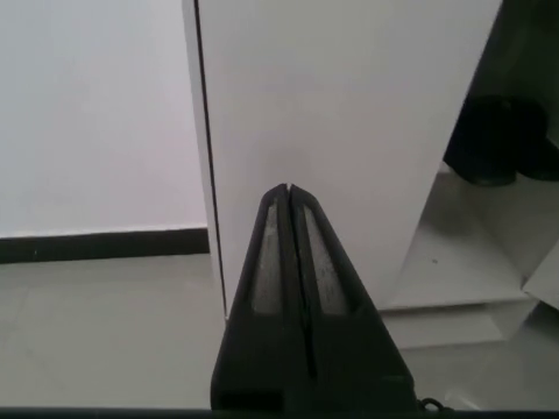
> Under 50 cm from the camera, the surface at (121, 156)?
no
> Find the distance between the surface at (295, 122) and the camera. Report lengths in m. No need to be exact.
In camera coordinates, the surface at (295, 122) has a depth of 0.36 m.
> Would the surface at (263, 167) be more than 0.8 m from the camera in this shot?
no
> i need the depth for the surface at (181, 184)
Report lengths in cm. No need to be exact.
The camera sees the surface at (181, 184) at a depth of 73 cm.
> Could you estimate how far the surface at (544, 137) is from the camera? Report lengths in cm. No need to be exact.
Relative to the camera, the surface at (544, 137) sits at a depth of 55 cm.
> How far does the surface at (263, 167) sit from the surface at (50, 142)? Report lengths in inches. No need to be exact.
The estimated distance from the surface at (263, 167) to the surface at (50, 142) is 18 in.
